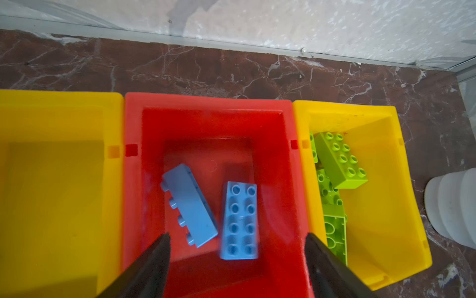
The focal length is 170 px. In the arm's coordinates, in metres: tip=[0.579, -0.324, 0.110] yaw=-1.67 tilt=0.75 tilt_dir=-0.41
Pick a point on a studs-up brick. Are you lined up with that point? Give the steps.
Studs-up brick: at (240, 219)
Going straight down, the gripper lands at: (220, 225)
Gap right in the image: about 0.018 m
Gap up in the image: about 0.003 m
Image right, in the arm's axes = (cos(yaw), sin(yaw)) = (cos(-1.67), sin(-1.67)) = (-0.099, -0.995)
Image up, in the arm's axes = (-sin(yaw), cos(yaw)) = (0.995, -0.099)
Move = gap right * image right + gap up * image up = 0.018 * (-0.099, -0.995) + 0.003 * (0.995, -0.099) = (0.001, -0.018) m
Goal = tip + move = (0.579, -0.324) + (0.001, -0.018) = (0.580, -0.342) m
Distance to move = sqrt(0.001^2 + (-0.018)^2) = 0.018 m
Lined up (within 0.02 m)? 0.018 < 0.02, so yes
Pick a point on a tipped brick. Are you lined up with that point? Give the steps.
Tipped brick: at (190, 204)
Going straight down, the gripper lands at: (220, 225)
Gap right in the image: about -0.027 m
Gap up in the image: about 0.016 m
Image right, in the arm's axes = (cos(yaw), sin(yaw)) = (cos(-1.67), sin(-1.67)) = (-0.099, -0.995)
Image up, in the arm's axes = (-sin(yaw), cos(yaw)) = (0.995, -0.099)
Move = gap right * image right + gap up * image up = -0.027 * (-0.099, -0.995) + 0.016 * (0.995, -0.099) = (0.019, 0.025) m
Goal = tip + move = (0.579, -0.324) + (0.019, 0.025) = (0.598, -0.299) m
Distance to move = sqrt(0.019^2 + 0.025^2) = 0.031 m
Lined up (within 0.02 m)? 0.031 >= 0.02, so no
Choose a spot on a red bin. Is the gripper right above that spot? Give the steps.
Red bin: at (206, 103)
Going straight down, the gripper lands at: (220, 225)
Gap right in the image: about -0.020 m
Gap up in the image: about 0.082 m
Image right, in the arm's axes = (cos(yaw), sin(yaw)) = (cos(-1.67), sin(-1.67)) = (-0.099, -0.995)
Image up, in the arm's axes = (-sin(yaw), cos(yaw)) = (0.995, -0.099)
Move = gap right * image right + gap up * image up = -0.020 * (-0.099, -0.995) + 0.082 * (0.995, -0.099) = (0.084, 0.012) m
Goal = tip + move = (0.579, -0.324) + (0.084, 0.012) = (0.663, -0.312) m
Distance to move = sqrt(0.084^2 + 0.012^2) = 0.085 m
Lined up (within 0.02 m)? 0.085 >= 0.02, so no
